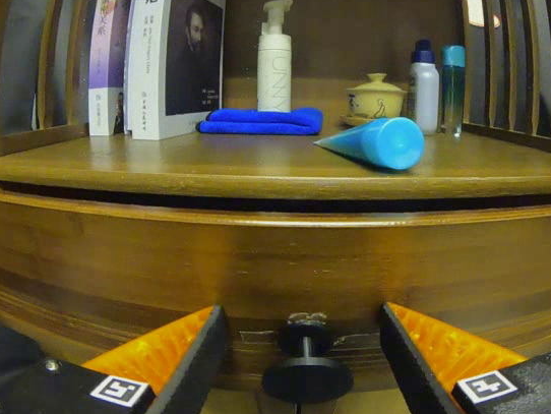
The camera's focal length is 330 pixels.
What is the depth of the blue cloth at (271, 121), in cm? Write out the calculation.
True span ≈ 14.0 cm
Edge pixels: (202, 121), (322, 121)
Span in pixels = 322 − 202 = 120 px
Distance = focal length × true span ÷ span in pixels = 330 × 14.0 ÷ 120 = 38.5 cm
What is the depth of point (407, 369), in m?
0.10
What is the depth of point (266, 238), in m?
0.14
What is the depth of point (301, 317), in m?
0.14
